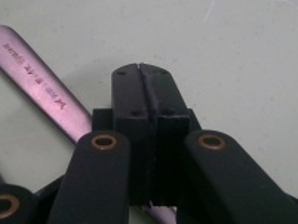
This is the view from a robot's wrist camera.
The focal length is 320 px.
the engraved fork handle located at [27, 77] camera depth:
105 mm.
viewer distance to the spot at [33, 68]:
106 mm.
the engraved fork handle located at [27, 77] → the spot at [68, 49] length:
19 mm.
straight-line distance the spot at [36, 35] to the spot at [233, 39]:
81 mm.
